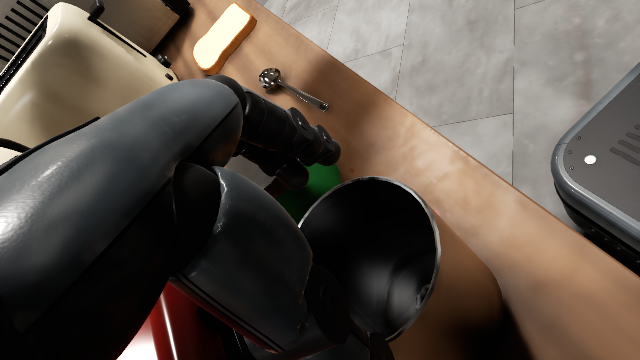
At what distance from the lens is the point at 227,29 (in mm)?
617

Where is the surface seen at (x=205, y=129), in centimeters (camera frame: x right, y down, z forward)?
(-2.9, -1.3, 10.0)

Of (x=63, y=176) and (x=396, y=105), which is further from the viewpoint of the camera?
(x=396, y=105)

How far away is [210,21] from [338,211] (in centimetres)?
60.2

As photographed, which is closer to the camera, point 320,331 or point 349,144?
point 320,331

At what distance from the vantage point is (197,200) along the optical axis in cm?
8.3

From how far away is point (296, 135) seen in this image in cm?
16.9

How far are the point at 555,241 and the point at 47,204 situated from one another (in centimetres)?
25.8

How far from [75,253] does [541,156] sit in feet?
4.290

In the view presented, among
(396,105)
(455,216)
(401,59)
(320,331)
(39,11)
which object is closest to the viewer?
(320,331)

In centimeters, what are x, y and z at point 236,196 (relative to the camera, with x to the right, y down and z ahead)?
(-1.9, 0.4, 8.8)

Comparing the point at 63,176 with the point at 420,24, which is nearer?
the point at 63,176

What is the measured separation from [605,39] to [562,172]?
620mm

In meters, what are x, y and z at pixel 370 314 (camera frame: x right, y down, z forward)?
(0.033, 0.088, 0.260)

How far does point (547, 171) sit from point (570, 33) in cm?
49.4

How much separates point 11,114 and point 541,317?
1.965 feet

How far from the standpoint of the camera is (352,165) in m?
0.361

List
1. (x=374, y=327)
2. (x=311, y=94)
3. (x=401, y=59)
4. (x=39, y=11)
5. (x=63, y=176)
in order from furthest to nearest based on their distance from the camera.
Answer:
(x=401, y=59) > (x=39, y=11) > (x=311, y=94) > (x=374, y=327) > (x=63, y=176)

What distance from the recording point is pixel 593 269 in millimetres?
222

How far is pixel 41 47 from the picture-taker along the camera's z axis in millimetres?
479

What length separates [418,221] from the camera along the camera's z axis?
0.786 ft

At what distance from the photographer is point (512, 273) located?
0.805 ft

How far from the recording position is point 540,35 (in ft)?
4.406
